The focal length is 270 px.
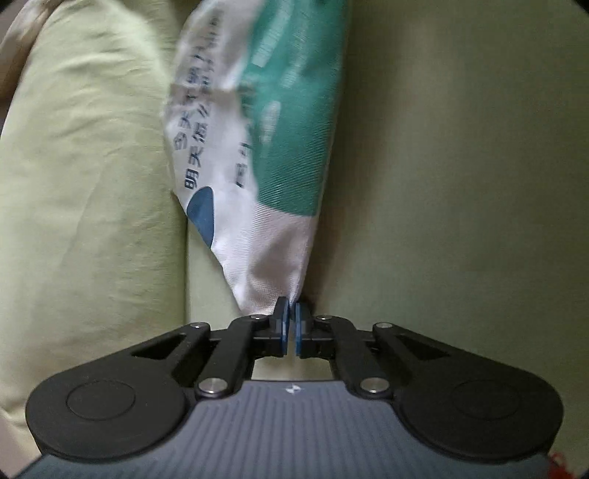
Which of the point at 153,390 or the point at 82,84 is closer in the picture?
the point at 153,390

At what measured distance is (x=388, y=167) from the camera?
12.7 centimetres

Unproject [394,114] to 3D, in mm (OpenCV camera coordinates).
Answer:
(48, -64, 120)

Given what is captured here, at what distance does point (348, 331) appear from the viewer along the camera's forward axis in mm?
92

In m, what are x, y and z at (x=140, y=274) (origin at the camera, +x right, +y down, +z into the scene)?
(-0.235, 0.046, 0.374)

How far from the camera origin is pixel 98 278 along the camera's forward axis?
0.34 m

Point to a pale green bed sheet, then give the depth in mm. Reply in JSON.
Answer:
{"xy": [460, 184], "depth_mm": 99}

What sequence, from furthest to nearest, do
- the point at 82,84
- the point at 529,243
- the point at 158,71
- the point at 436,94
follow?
the point at 158,71 > the point at 82,84 > the point at 436,94 > the point at 529,243

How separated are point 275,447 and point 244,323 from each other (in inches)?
2.33

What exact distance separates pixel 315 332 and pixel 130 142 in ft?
1.40

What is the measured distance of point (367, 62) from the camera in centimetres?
13.0

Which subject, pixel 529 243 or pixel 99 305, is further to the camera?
pixel 99 305

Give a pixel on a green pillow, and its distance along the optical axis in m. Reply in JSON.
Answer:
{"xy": [81, 166], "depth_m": 0.326}

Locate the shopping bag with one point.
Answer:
(265,140)

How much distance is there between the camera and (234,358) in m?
0.07

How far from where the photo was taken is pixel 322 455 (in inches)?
1.63

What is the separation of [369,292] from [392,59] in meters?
0.13

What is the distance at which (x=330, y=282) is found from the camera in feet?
0.54

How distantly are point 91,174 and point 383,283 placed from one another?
0.43 m

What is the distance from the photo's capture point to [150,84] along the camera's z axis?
1.256ft
